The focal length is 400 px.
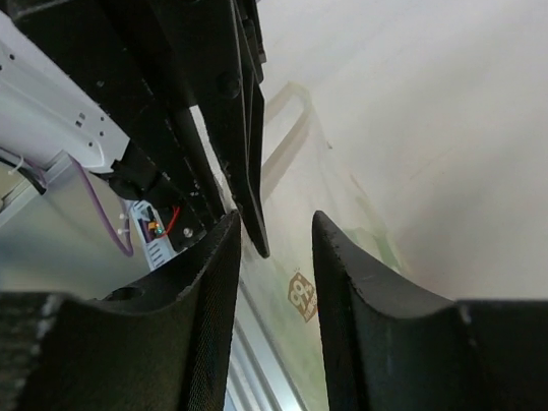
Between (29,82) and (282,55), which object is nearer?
(29,82)

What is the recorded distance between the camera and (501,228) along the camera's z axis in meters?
0.404

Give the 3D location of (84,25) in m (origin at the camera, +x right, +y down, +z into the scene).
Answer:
(-0.052, -0.049, 0.108)

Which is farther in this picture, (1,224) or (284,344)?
(1,224)

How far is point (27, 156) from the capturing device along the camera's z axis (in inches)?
31.01

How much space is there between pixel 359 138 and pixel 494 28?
0.719 ft

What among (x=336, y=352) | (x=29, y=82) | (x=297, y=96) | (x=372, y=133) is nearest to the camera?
(x=336, y=352)

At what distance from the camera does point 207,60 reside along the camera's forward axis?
12.5cm

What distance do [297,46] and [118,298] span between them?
0.638 metres

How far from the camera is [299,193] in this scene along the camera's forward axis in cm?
53.2

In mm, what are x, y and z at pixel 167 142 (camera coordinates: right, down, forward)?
(-38, -22, 142)

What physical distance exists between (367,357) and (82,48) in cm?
11.0

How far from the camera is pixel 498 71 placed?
471 mm

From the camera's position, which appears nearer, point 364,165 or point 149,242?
point 364,165

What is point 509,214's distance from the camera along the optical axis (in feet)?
1.333

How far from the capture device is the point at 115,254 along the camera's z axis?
0.640 m

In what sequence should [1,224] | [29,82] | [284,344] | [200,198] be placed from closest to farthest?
[200,198] → [29,82] → [284,344] → [1,224]

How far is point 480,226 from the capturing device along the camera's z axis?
0.414 meters

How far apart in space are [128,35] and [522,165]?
428 millimetres

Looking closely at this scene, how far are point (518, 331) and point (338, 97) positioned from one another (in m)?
0.558

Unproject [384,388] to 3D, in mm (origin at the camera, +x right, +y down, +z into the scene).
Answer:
(17, 29, 63)

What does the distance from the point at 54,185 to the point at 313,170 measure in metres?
0.562

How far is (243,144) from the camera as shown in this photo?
148 mm
